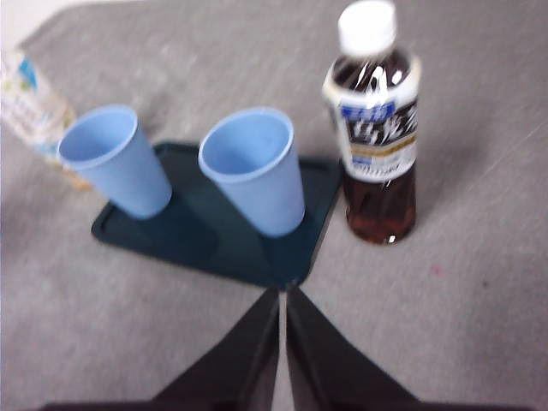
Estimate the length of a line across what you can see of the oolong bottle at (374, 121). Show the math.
Actual size ≈ 5.6 cm
Endpoints: (333, 120), (417, 123)
Size in the image = √((417 - 333)² + (123 - 120)²) = 84 px
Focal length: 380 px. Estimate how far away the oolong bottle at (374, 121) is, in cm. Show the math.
Depth = focal length × actual size / size in the image = 380 × 5.6 / 84 = 25.3 cm
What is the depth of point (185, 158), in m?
0.49
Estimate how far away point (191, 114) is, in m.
0.54
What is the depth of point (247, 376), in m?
0.07
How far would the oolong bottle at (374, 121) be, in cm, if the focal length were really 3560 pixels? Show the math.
Depth = focal length × actual size / size in the image = 3560 × 5.6 / 84 = 237.3 cm
